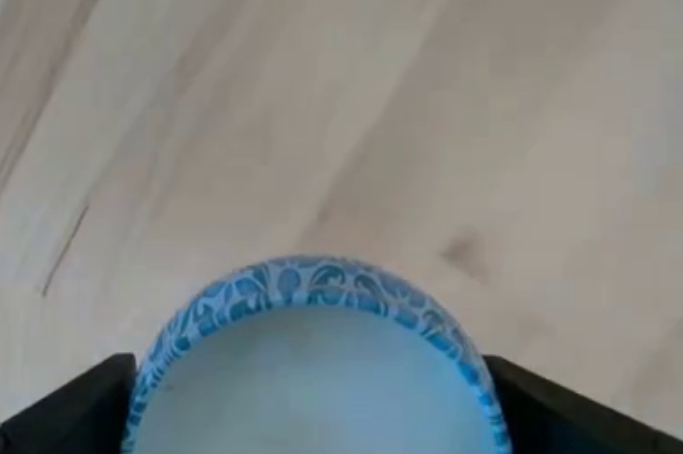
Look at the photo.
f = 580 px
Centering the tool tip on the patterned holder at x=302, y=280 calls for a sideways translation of 0.4 centimeters left.
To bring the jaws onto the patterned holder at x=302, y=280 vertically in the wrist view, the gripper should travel 2.8 centimeters up.
